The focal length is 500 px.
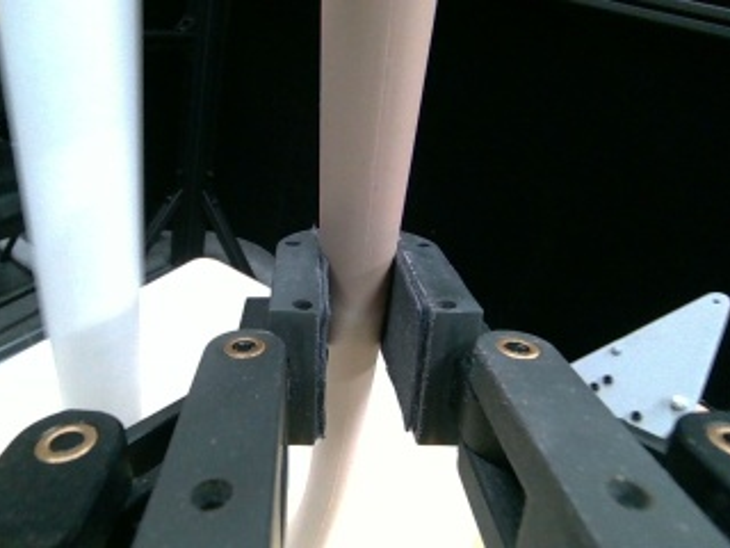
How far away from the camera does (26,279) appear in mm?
1388

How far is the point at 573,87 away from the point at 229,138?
3.018ft

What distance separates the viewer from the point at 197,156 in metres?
1.385

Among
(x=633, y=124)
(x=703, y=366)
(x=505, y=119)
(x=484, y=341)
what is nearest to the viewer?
(x=484, y=341)

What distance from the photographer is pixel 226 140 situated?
57.04 inches

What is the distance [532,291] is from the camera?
1.209 meters

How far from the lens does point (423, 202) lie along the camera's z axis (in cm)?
124.6

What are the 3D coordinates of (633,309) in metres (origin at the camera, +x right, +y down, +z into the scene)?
(0.578, 0.077, 1.128)

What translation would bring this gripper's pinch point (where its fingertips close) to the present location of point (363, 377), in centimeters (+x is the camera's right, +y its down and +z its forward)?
(0.0, 2.2, 0.3)

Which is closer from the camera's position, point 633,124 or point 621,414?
point 621,414

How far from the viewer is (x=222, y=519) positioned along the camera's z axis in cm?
4.5

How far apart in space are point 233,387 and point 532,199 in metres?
1.143

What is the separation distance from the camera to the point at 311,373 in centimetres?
8.2

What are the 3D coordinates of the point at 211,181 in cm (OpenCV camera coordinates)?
(-46.8, -28.1, 146.6)

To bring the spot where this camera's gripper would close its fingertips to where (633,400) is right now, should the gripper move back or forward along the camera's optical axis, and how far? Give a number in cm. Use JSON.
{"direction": "forward", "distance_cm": 13.4}

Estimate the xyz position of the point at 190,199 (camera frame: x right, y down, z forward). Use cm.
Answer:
(-52.9, -22.5, 145.6)

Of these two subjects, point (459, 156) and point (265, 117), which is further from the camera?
point (265, 117)

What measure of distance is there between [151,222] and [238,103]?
1.410 ft

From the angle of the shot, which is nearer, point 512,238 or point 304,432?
point 304,432

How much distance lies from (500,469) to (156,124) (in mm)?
1455

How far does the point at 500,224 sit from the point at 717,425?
1.155 m

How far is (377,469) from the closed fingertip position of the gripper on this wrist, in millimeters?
361

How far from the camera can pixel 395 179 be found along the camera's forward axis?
8.8 cm

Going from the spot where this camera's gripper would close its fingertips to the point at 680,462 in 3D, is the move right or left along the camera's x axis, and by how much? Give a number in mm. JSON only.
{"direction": "right", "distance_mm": 39}

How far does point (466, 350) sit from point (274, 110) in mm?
1361

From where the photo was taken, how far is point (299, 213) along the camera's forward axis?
143.1cm

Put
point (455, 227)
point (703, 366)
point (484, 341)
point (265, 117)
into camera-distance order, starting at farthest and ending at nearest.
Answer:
1. point (265, 117)
2. point (455, 227)
3. point (703, 366)
4. point (484, 341)
